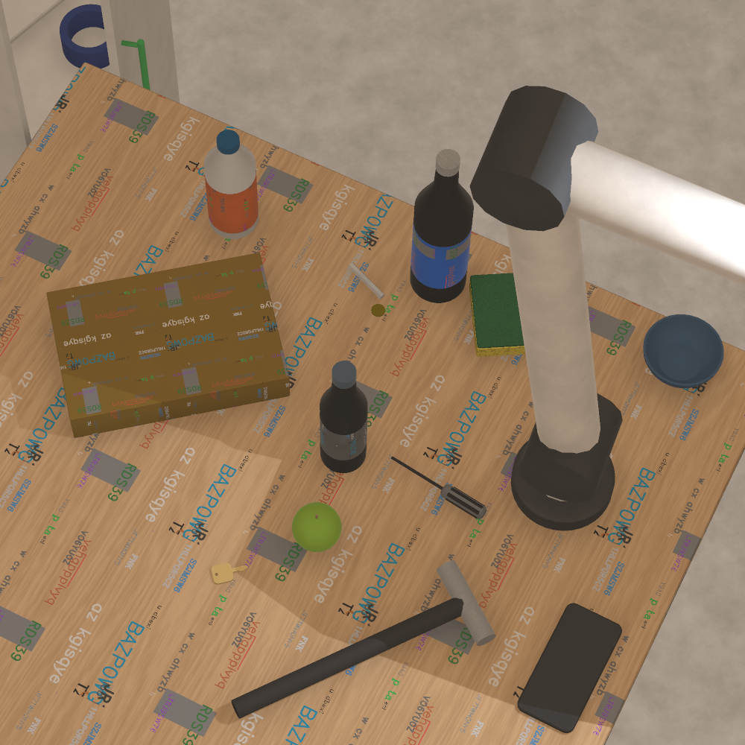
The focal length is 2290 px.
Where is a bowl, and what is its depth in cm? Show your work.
Position in the image: (683, 351)
Edge pixels: (644, 351), (723, 351)
Apparent size = 723 - 644 = 79 px
Actual size ~ 10.4 cm
Depth = focal length * actual size / apparent size = 2290 * 10.4 / 79 = 301.5 cm
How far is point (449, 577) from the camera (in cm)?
287.3
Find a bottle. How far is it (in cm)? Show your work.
Position in the image: (442, 233)
Edge pixels: (413, 224), (471, 228)
Apparent size = sqrt((471 - 413)**2 + (228 - 224)**2) = 58 px
Actual size ~ 7.3 cm
Depth = focal length * actual size / apparent size = 2290 * 7.3 / 58 = 288.2 cm
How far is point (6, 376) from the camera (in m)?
3.02
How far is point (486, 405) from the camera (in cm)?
301.1
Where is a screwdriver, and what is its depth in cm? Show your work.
Position in the image: (454, 495)
Edge pixels: (391, 457), (484, 514)
Apparent size = sqrt((484 - 391)**2 + (514 - 457)**2) = 109 px
Actual size ~ 14.4 cm
Depth = focal length * actual size / apparent size = 2290 * 14.4 / 109 = 302.5 cm
